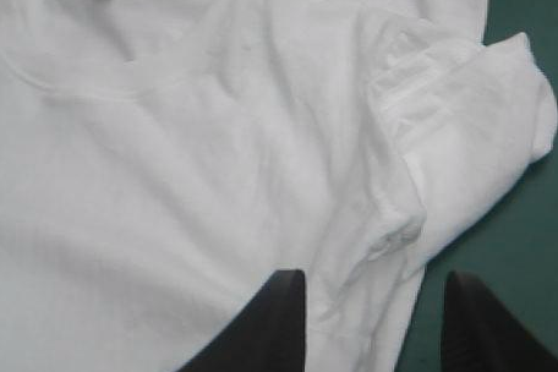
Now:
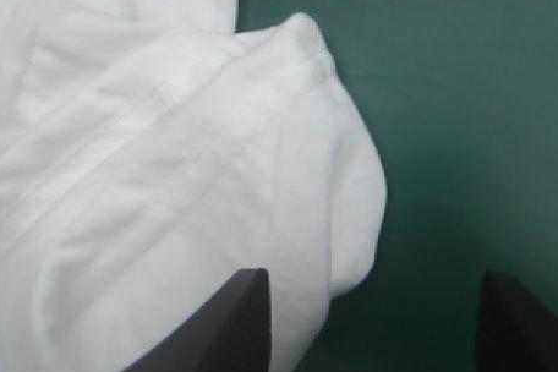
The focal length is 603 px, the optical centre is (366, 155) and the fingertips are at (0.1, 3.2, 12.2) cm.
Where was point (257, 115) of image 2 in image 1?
[504, 67]
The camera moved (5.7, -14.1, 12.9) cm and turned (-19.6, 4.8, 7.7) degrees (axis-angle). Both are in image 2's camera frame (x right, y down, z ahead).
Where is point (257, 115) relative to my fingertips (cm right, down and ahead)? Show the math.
Same point in image 1: (504, 67)
Lens distortion: small
Corrected for the turn = (504, 67) rotated by (19.6, -4.8, -7.7) degrees = (436, -178)
Shift in y = -178 - 115 = -293 px
Pixels from centre = -178 - 155 = -333 px
Depth = (focal length * move down - pixels from centre * move ahead) / shift = (603 * (-14.1) - (-333) * 12.9) / (-293) = (-8502.3 - (-4295.7)) / (-293) = -4206.6 / (-293) = 14.4 cm
Right of the camera = (x - centre x) * depth / focal length = (257 - 366) * 14.4 / 603 = -2.6 cm
Down from the camera = (y - centre y) * depth / focal length = (115 - 155) * 14.4 / 603 = -1.0 cm
From the fingertips = (right, down, depth) - fingertips = (-2.6, -1.0, 14.4) - (0.1, 3.2, 12.2) = (-2.7, -4.2, 2.2) cm
Is that point where the fingertips would close? no
